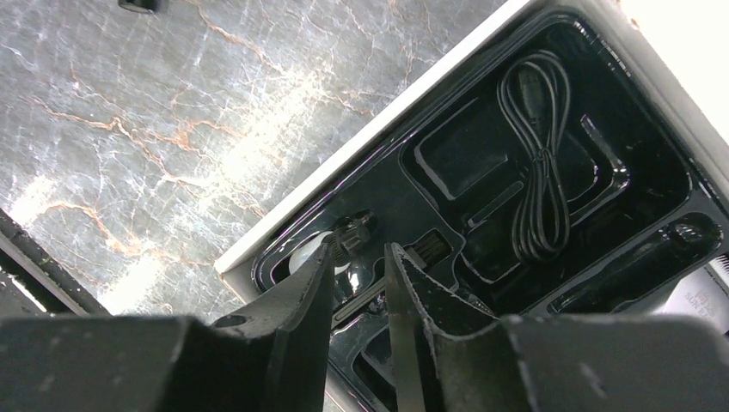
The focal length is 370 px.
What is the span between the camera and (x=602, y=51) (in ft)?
0.51

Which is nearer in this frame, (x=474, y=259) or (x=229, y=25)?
(x=474, y=259)

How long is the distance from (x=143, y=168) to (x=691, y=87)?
11.49 inches

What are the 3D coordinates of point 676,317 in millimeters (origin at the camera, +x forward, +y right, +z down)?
(35, 30, 10)

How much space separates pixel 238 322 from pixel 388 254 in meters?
0.06

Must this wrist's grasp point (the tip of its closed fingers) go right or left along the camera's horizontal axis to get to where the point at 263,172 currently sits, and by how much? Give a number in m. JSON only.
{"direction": "left", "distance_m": 0.061}

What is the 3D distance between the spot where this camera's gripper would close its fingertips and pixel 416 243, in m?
0.04

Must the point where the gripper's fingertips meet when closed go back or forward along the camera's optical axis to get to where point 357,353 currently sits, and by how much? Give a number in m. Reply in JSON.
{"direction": "forward", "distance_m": 0.043}

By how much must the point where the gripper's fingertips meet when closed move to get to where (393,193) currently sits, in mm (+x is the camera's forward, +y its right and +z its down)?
(24, 15, -24)

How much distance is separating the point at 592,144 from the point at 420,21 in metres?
0.12

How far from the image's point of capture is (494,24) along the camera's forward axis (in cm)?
14.8

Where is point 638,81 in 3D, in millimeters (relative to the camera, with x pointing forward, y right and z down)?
(154, 115, -53)

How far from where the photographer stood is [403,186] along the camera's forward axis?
173 mm

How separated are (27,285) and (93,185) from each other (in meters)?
0.10

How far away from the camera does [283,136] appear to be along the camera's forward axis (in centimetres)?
22.9

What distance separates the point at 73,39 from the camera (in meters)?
0.23

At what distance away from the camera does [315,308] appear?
8.2 cm

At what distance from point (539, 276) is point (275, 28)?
0.660 feet

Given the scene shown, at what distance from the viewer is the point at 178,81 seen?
230 mm

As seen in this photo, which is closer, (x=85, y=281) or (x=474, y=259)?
(x=474, y=259)

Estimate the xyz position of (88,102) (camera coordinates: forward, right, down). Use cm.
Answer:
(23.9, -17.9, -6.8)

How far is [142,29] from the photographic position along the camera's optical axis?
0.743ft

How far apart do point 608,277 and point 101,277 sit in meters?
0.32

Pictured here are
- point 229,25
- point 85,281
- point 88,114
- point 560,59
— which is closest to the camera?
point 560,59

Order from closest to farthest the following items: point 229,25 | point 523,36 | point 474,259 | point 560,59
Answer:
point 523,36
point 560,59
point 474,259
point 229,25

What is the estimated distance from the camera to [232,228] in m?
0.24

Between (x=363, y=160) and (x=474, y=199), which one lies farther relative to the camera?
(x=474, y=199)
